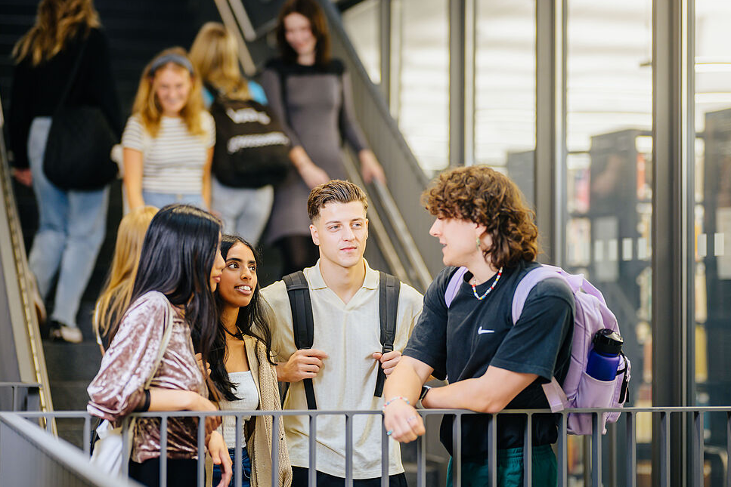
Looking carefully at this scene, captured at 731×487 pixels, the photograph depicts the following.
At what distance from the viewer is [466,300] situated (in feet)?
10.0

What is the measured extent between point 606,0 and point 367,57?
3932 mm

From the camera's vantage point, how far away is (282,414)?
2970mm

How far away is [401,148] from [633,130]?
5.36ft

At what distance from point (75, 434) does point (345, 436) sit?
8.35 feet

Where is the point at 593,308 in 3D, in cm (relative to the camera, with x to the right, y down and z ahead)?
(69, 20, 299)

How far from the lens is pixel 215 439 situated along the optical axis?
2990 mm

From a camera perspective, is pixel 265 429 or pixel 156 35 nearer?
pixel 265 429

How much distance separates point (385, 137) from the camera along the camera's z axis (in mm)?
6994

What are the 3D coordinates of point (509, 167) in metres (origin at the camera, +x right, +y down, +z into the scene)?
(1.08, -0.57, 7.42)

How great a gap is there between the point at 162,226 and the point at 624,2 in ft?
13.1

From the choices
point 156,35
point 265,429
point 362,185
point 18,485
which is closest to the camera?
point 18,485

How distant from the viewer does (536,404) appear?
307cm

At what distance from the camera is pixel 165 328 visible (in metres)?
2.88

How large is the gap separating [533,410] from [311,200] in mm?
1048

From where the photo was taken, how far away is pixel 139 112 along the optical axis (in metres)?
5.82

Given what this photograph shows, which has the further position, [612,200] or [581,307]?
[612,200]

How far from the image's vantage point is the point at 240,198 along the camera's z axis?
6.30m

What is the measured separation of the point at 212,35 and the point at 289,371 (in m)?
3.94

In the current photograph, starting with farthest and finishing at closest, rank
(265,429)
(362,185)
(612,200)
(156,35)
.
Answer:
1. (156,35)
2. (362,185)
3. (612,200)
4. (265,429)

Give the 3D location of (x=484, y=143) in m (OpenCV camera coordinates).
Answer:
(0.95, -0.81, 7.96)

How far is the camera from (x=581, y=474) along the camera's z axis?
621 cm

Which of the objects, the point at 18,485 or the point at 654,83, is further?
the point at 654,83
